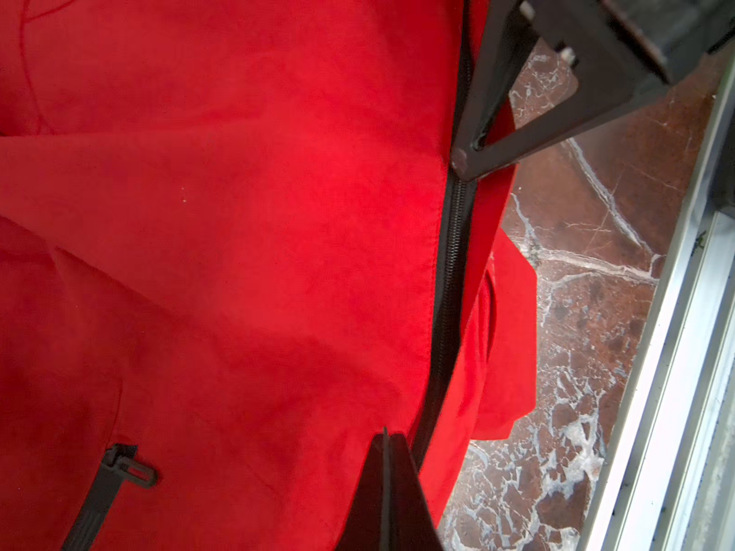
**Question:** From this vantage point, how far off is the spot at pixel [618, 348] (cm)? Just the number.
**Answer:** 19

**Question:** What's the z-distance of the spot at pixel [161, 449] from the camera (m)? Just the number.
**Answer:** 0.18

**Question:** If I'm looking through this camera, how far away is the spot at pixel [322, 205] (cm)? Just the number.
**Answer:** 16

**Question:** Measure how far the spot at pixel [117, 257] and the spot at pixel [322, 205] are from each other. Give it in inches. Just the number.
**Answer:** 4

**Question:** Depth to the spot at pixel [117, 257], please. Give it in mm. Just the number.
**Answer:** 163

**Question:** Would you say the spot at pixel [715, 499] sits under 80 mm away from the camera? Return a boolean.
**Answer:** false

